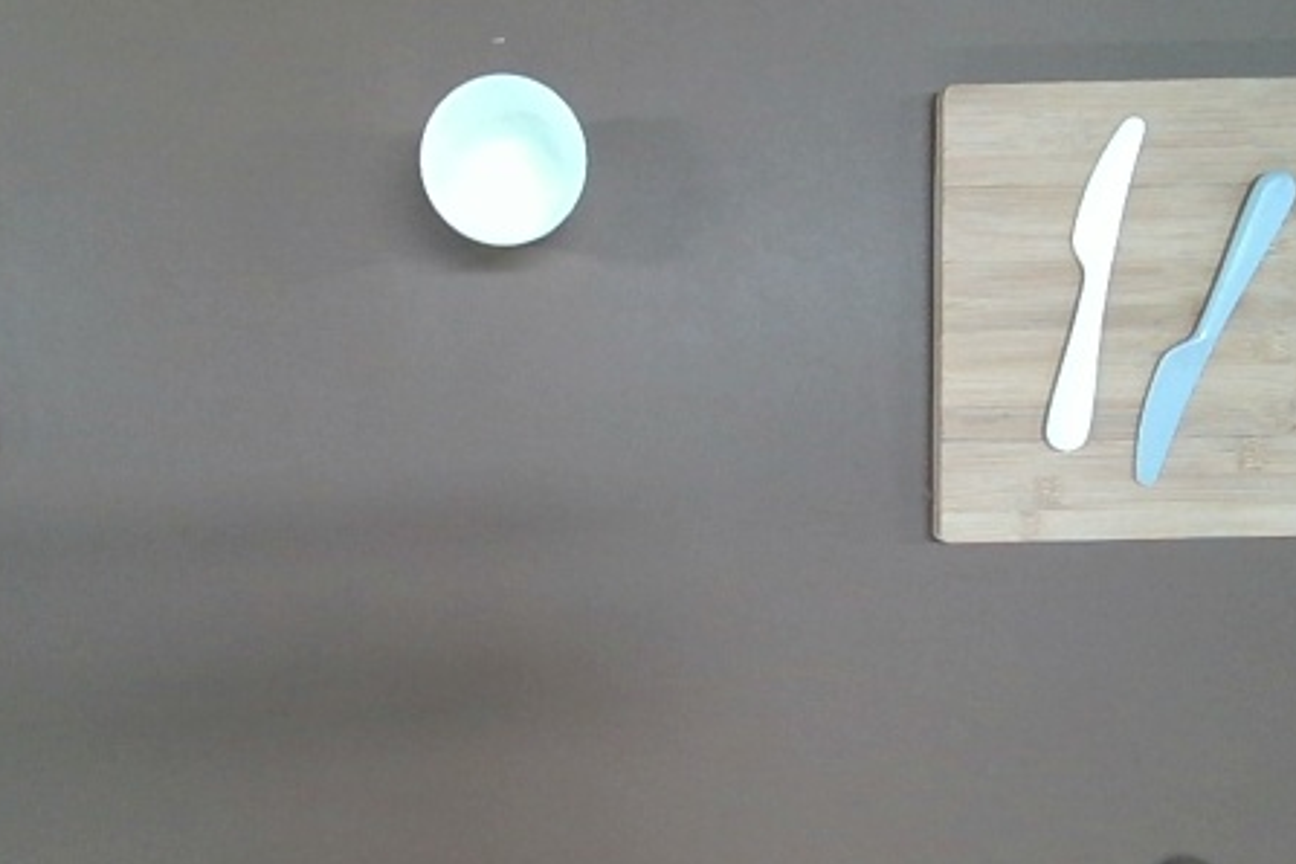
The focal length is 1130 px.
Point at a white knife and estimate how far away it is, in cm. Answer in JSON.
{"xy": [1106, 192], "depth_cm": 57.5}
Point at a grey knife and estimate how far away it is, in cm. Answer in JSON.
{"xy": [1274, 192], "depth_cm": 57.2}
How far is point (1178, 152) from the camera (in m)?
0.57
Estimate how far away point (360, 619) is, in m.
0.62
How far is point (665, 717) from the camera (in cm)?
62.4
